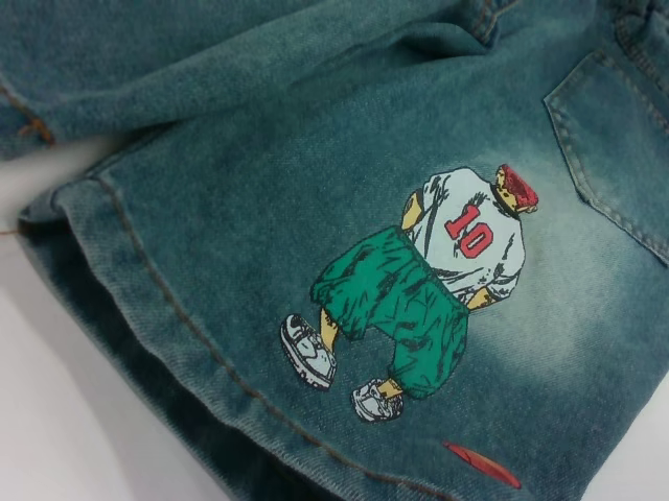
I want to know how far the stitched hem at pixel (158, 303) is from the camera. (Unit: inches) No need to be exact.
7 in
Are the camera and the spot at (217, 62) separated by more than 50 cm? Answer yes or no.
No
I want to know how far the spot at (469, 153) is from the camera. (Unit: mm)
299 mm
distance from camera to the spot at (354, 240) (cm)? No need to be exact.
24 cm
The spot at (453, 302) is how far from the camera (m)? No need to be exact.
0.26 m
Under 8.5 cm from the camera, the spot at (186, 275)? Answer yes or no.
No
